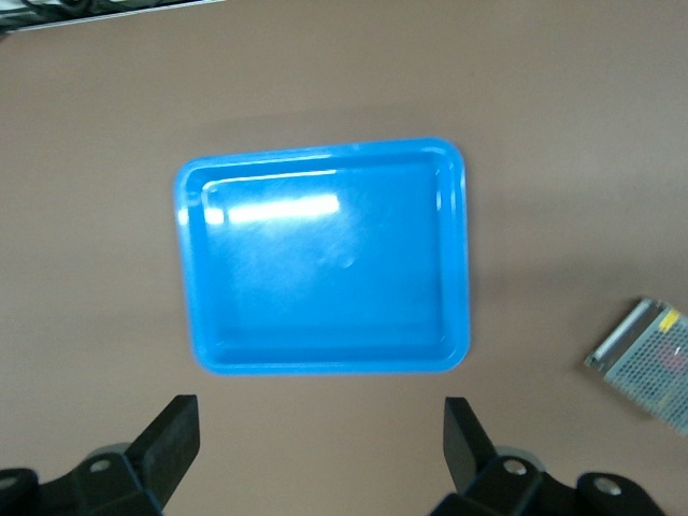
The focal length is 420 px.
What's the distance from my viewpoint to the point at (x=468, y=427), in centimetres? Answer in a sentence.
The point at (x=468, y=427) has a depth from the camera of 12.7 centimetres.

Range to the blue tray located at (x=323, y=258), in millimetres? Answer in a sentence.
The distance from the camera to the blue tray located at (x=323, y=258) is 506 millimetres.

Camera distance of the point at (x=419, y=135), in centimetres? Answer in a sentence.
Looking through the camera, the point at (x=419, y=135) is about 47.6 centimetres away.

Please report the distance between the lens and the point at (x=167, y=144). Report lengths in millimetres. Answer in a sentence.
The point at (x=167, y=144) has a depth from the camera of 508 millimetres.

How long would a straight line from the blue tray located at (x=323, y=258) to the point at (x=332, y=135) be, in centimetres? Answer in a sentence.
Measured point to point, the blue tray located at (x=323, y=258) and the point at (x=332, y=135) are 14.5 centimetres apart.

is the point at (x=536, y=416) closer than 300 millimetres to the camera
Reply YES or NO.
NO

